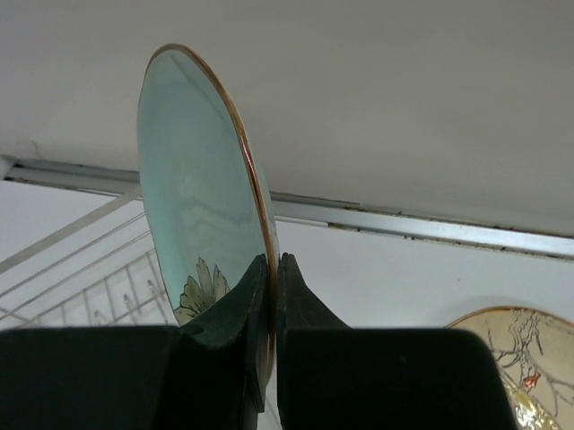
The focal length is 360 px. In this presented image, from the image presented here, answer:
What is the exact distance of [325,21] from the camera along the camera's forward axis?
0.26 metres

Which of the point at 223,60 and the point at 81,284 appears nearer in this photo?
the point at 223,60

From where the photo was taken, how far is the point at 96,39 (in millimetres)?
337

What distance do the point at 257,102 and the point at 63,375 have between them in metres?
0.34

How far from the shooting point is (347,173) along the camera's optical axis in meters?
0.41

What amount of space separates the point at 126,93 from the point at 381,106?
10.97 inches

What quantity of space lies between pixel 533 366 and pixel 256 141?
34.9 centimetres

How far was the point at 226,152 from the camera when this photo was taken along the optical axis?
16.2cm

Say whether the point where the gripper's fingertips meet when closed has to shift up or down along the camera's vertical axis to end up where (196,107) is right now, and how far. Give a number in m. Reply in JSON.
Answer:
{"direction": "up", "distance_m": 0.072}

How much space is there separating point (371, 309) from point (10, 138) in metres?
0.62

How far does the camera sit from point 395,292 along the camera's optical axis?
0.39 metres

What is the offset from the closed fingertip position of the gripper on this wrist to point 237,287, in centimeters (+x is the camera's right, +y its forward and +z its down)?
(-1.0, -4.3, 0.2)

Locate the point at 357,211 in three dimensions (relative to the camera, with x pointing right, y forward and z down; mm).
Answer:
(86, 447, -7)

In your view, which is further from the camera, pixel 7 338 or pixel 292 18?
pixel 292 18

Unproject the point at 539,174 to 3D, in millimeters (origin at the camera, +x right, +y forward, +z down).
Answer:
(231, 323, -40)

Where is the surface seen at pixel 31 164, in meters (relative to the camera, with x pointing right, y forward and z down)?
(-0.450, 0.614, -0.093)

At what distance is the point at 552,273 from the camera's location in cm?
37.1

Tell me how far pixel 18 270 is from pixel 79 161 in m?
0.19

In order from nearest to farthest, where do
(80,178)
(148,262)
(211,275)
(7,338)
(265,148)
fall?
(7,338) < (211,275) < (265,148) < (148,262) < (80,178)

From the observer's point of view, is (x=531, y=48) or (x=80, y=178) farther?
(x=80, y=178)

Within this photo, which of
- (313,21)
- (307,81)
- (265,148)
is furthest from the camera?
(265,148)

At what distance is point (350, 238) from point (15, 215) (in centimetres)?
52.2

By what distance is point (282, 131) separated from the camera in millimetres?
376

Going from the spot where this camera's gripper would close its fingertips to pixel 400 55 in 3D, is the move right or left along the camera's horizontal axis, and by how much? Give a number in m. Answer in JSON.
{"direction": "right", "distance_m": 0.089}

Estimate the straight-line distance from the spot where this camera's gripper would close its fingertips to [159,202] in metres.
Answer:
0.12

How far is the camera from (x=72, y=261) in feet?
1.59

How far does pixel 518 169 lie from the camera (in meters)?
0.33
